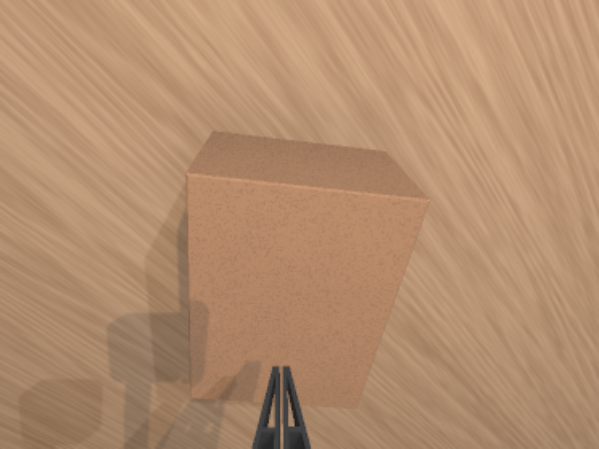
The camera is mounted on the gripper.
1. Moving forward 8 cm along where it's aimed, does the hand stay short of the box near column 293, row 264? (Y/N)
N.
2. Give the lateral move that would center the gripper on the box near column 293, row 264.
0.5 cm to the right.
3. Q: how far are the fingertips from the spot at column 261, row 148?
Around 9.9 cm.
